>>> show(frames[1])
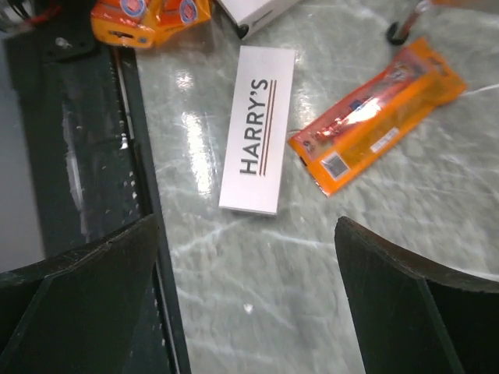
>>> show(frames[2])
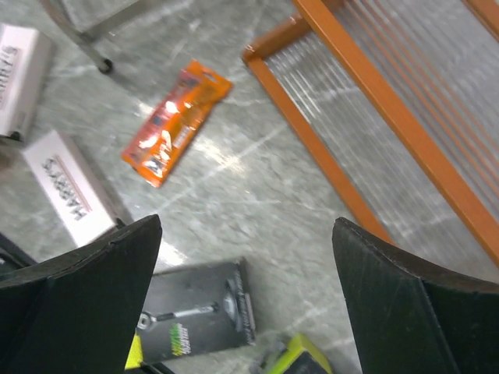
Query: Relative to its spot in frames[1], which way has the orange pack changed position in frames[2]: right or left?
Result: left
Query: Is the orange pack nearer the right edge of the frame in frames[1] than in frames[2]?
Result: yes
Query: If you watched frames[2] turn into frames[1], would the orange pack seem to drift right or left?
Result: right
